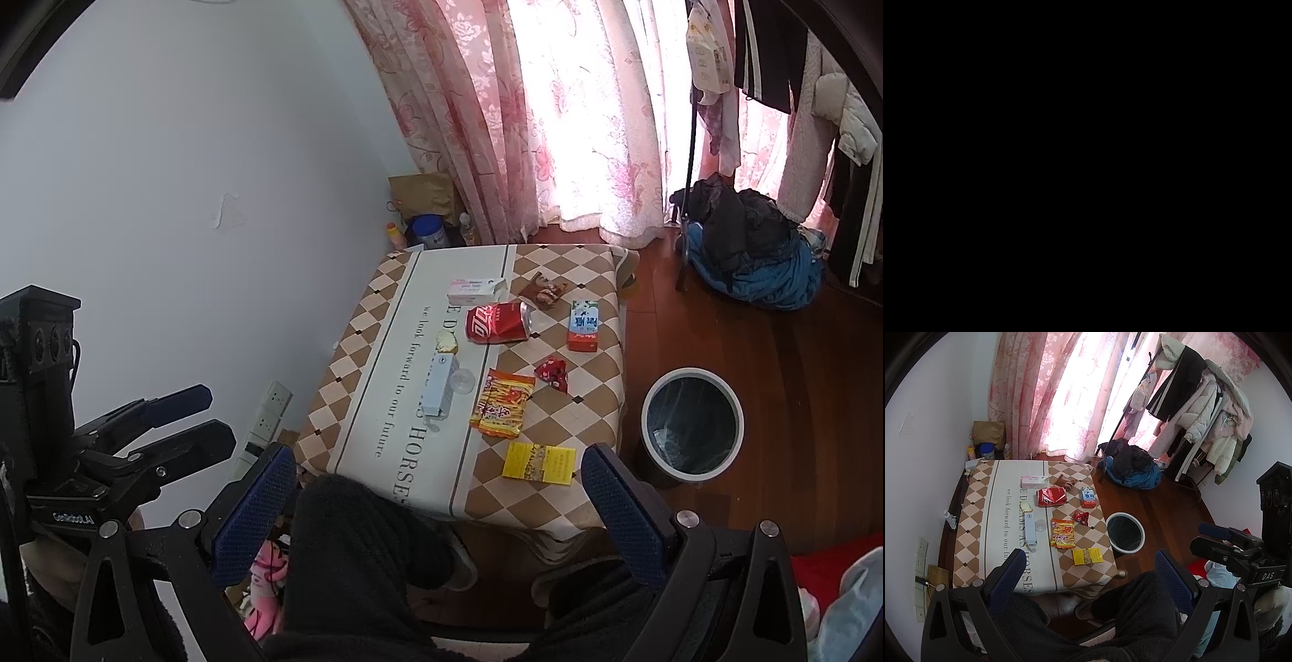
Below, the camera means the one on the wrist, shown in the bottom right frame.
(1) I need the width of the orange snack bag at (1062, 533). (in inches) Roughly is fine.
Solution: 3 in.
(2) the round bin at (1125, 534) or the crushed red cola can at (1051, 497) nearer to camera
Solution: The crushed red cola can.
(3) need distance the pale blue box at (1031, 530) to the milk carton at (1089, 497)
(in inches) Roughly is fine.
Solution: 10 in.
